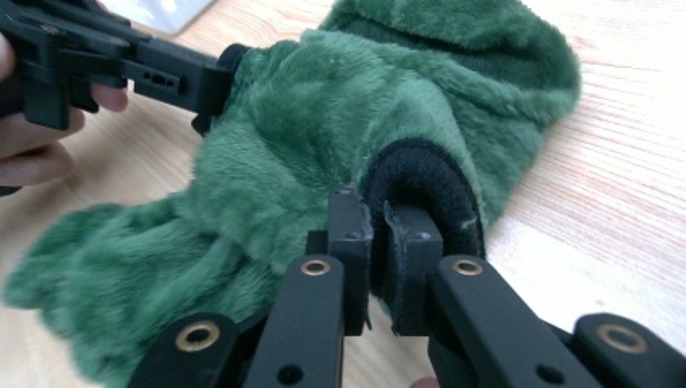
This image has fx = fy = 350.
Given pixel (190, 94) and pixel (395, 291), return the one farther from the camera. Format: JSON
=> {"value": "pixel (190, 94)"}
What's the z-distance of pixel (18, 222) from the camera (cm)? Format: JSON
=> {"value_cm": 22.7}
Tell me how far it is between pixel (639, 227) and pixel (238, 183). (Unit: cm) Format: JSON
=> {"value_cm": 14.2}
what is distance between pixel (395, 291) and pixel (190, 94)
(Unit: cm) Format: JSON
=> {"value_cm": 13.3}
Pixel (57, 86) or pixel (639, 227), farther from camera? Format: JSON
=> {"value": "pixel (57, 86)"}
From the camera, how far is pixel (267, 101) (cm)? Format: JSON
=> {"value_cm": 15.1}
